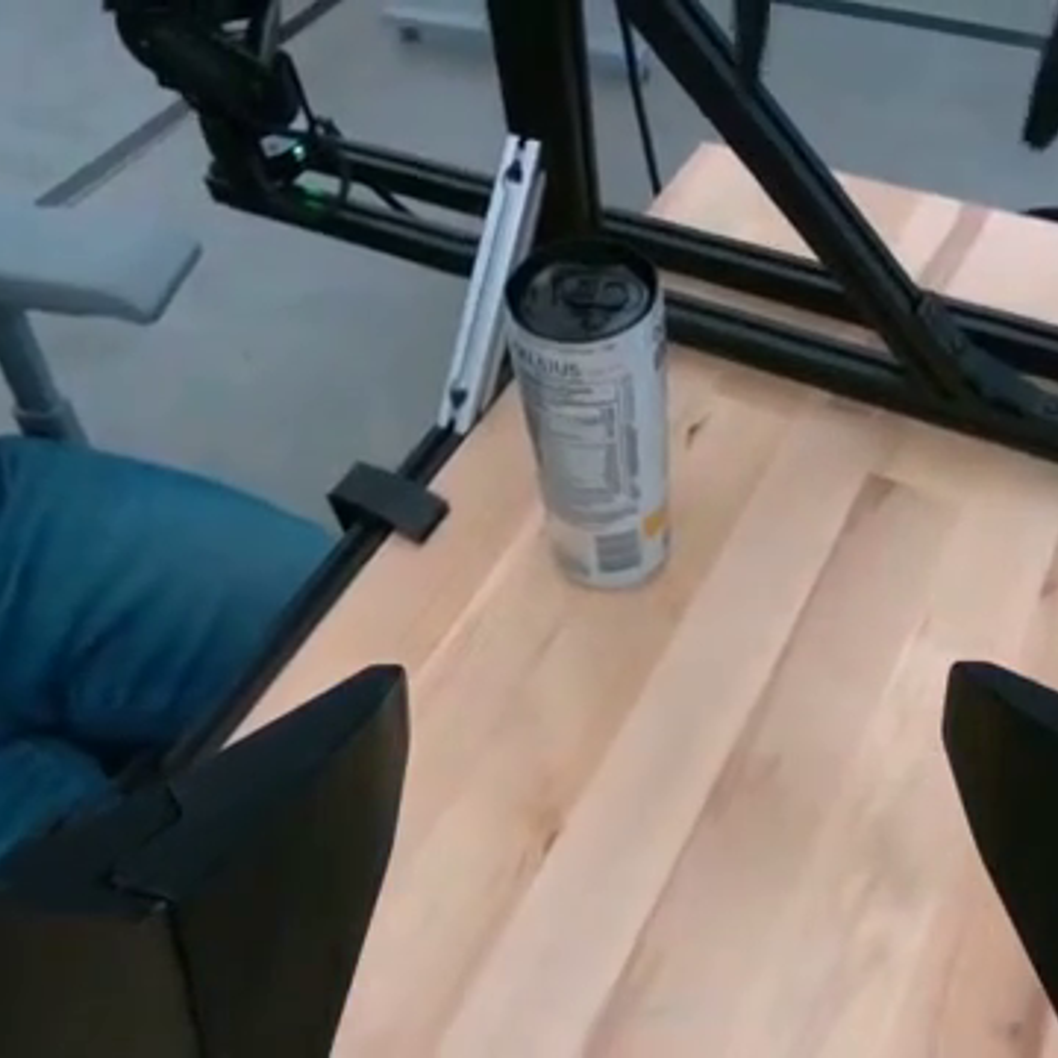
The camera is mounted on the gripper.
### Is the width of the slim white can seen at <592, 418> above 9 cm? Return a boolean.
false

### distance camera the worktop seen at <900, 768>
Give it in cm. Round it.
38 cm

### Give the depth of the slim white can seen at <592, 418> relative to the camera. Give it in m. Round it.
0.34 m

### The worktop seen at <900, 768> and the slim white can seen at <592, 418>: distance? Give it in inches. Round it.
7 in

